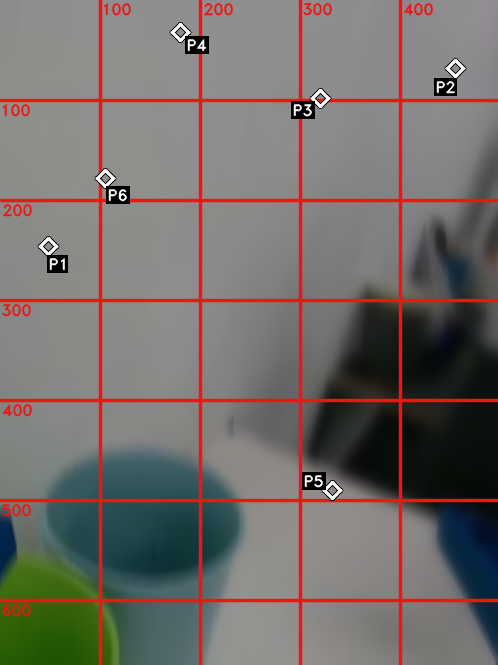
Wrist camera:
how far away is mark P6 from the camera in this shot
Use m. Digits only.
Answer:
0.530
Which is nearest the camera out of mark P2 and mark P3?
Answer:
mark P3
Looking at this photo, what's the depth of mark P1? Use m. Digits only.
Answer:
0.494
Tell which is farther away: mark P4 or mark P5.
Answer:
mark P5
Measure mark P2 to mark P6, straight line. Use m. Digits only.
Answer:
1.468
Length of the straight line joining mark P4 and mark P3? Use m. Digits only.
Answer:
0.400
